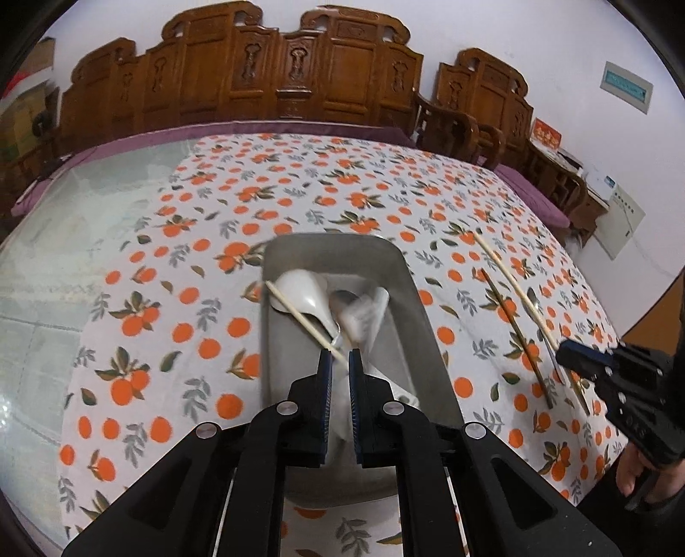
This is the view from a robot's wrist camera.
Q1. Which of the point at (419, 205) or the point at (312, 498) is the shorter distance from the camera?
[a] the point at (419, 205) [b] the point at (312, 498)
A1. b

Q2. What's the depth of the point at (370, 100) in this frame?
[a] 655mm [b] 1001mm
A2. b

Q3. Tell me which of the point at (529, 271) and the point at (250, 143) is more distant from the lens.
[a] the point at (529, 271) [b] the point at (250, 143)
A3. b

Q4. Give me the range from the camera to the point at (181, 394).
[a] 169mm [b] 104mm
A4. a

